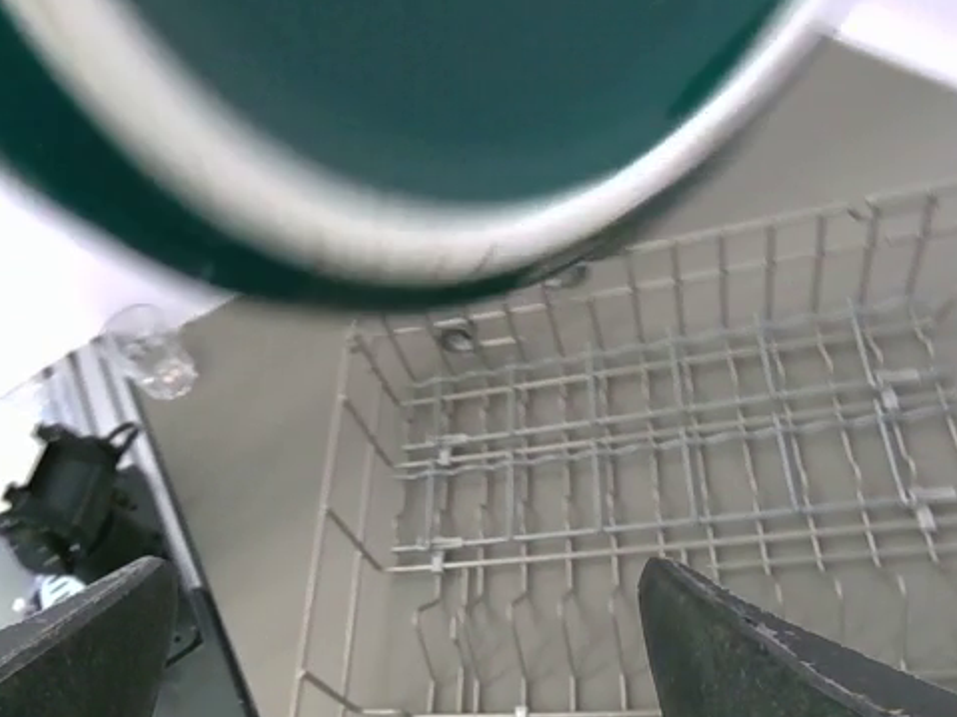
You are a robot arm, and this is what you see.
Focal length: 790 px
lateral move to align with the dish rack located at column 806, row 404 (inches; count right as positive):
+9.9
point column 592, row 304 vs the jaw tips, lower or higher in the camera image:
higher
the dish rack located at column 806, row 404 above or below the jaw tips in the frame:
above
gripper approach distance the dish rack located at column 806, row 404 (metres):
0.275
